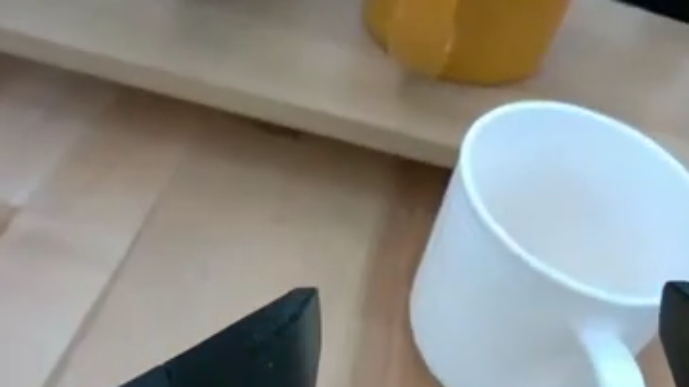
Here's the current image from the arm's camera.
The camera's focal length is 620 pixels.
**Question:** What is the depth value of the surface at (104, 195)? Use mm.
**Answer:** 271 millimetres

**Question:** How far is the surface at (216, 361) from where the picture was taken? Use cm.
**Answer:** 7.8 centimetres

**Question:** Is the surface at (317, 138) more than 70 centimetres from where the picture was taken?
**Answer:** No

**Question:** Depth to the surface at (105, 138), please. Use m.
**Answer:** 0.294 metres

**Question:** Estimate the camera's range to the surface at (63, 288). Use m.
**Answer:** 0.237 metres

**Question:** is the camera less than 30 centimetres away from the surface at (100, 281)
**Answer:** Yes

